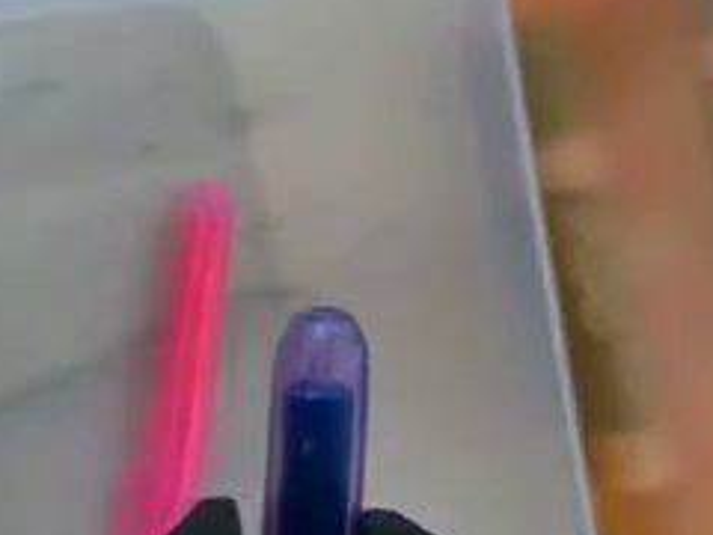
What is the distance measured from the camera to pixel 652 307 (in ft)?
0.84

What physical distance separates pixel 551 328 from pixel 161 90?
122 mm

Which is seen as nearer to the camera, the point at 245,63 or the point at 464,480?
the point at 245,63

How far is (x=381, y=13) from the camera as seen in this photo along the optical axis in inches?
9.02

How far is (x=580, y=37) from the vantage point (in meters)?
0.24

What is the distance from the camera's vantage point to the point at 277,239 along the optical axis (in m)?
0.21

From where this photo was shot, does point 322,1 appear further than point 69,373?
Yes

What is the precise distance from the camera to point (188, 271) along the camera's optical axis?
19.5cm

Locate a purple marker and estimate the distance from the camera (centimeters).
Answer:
[304, 506], 9.8 centimeters

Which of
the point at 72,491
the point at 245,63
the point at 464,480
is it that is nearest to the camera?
the point at 72,491

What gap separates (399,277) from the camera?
0.757 ft

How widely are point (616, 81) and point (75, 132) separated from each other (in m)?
0.13

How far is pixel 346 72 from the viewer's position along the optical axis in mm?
223

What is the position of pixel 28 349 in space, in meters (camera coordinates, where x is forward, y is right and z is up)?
(0.175, -0.062, -0.015)

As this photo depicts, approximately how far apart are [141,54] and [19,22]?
2.5 centimetres

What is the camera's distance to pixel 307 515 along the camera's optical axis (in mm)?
98

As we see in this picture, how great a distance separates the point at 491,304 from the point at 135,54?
10.9 cm

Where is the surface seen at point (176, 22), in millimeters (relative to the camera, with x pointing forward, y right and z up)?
(197, -37, 49)
